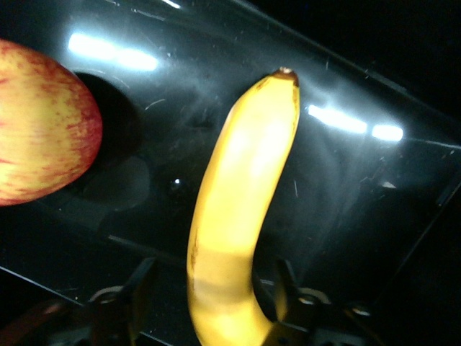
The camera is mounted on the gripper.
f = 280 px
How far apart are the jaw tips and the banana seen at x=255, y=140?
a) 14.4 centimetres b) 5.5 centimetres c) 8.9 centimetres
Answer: c
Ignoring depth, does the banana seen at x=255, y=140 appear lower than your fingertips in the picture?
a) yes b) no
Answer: b
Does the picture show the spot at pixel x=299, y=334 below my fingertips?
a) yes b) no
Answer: a
